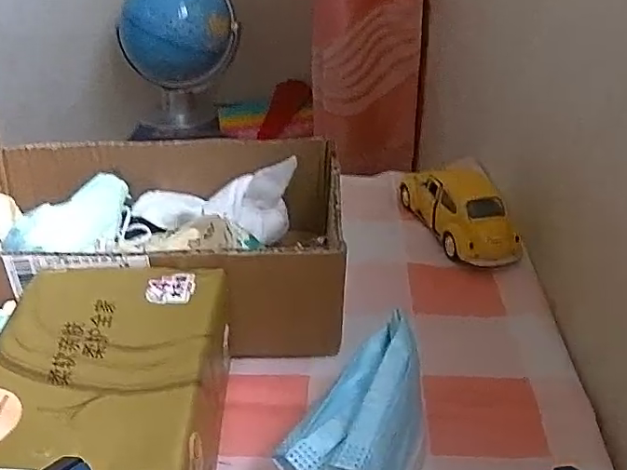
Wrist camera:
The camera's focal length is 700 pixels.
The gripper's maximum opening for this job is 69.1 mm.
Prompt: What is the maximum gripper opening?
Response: The maximum gripper opening is 69.1 mm.

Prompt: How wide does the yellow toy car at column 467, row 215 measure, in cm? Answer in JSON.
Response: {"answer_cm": 5.2}

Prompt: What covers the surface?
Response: The surface is covered with a red and white checked cloth.

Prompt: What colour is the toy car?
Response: The toy car is yellow.

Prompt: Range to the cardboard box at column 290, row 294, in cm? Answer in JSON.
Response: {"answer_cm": 33.2}

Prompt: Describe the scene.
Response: An open cardboard box holding crumpled white and pale blue items sits on a checked cloth, with a gold package in front of it. A blue face mask lies in the foreground and a yellow toy car stands near the wall on the right. A globe on a stand is visible behind the box.

